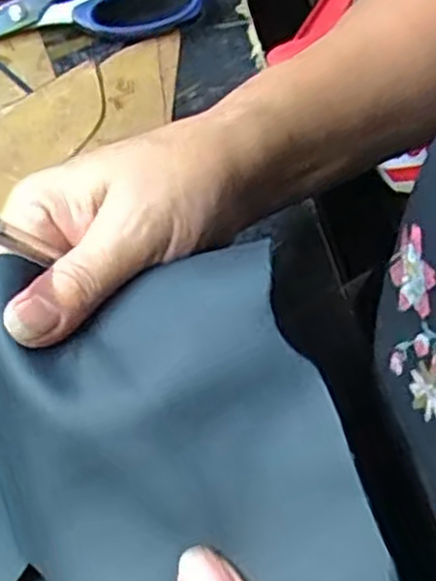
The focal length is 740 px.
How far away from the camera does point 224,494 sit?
0.738 ft

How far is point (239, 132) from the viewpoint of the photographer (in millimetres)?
290

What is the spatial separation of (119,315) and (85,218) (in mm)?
39

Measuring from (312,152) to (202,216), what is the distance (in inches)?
2.90

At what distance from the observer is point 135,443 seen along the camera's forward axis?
226 mm

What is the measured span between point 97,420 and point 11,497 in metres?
0.043

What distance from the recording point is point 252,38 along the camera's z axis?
0.463 metres

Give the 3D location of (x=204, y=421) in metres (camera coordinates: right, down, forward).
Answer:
(-0.005, 0.041, 0.230)

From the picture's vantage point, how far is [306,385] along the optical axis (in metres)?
0.232

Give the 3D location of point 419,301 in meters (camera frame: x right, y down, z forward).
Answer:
(0.068, 0.005, 0.273)

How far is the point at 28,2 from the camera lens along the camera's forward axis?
44.9 cm

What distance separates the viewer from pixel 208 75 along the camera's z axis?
1.459 feet

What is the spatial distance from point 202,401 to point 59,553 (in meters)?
0.067

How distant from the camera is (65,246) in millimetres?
263

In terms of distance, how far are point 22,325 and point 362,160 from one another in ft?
0.622

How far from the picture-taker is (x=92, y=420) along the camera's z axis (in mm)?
227

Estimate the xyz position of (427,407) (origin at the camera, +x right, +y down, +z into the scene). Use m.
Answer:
(0.071, 0.041, 0.269)
